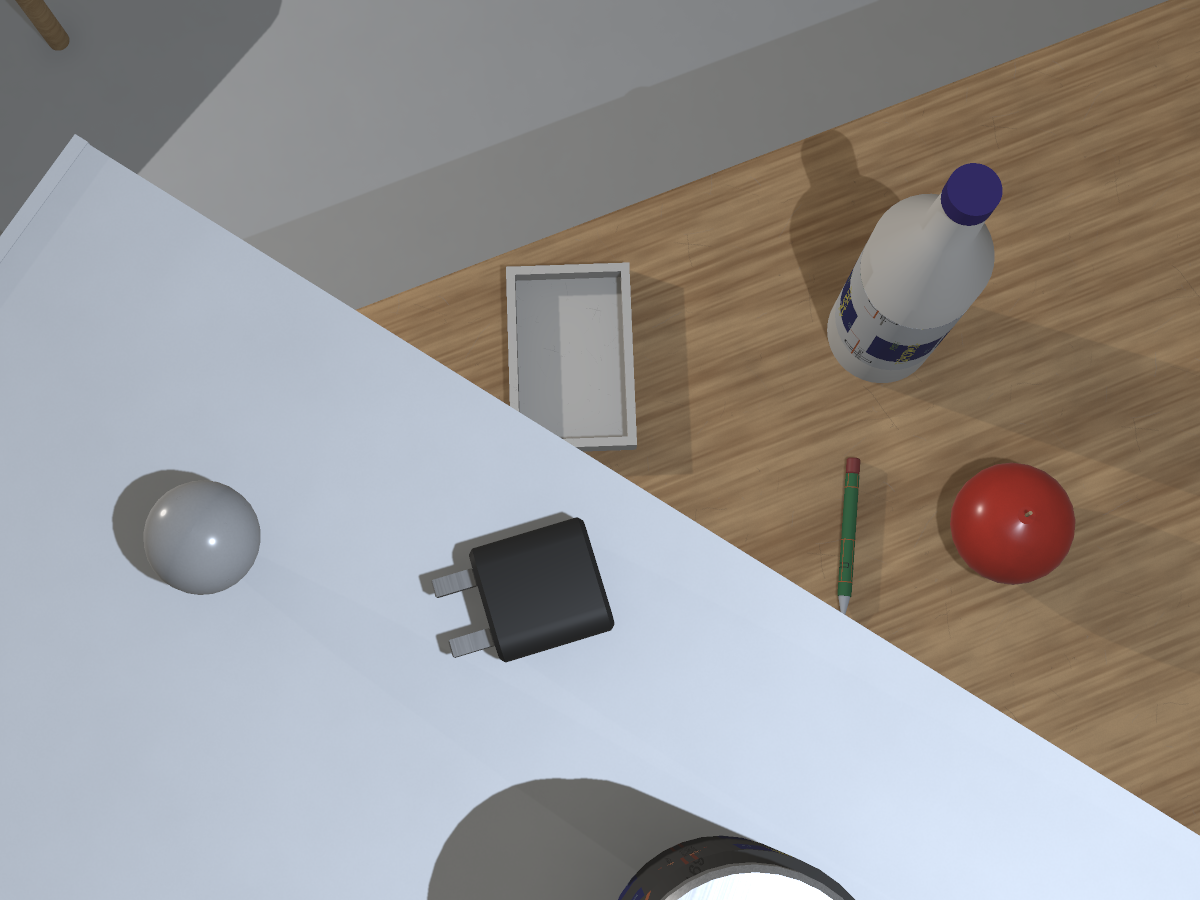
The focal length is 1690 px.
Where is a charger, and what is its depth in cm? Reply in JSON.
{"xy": [533, 592], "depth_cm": 58.6}
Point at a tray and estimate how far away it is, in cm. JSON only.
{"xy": [573, 352], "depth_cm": 119.9}
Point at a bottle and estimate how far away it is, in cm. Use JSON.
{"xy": [916, 277], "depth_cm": 99.5}
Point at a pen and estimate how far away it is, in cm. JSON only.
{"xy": [848, 532], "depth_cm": 117.0}
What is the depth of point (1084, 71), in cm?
124.5
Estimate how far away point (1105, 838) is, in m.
0.590
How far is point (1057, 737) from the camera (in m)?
1.154
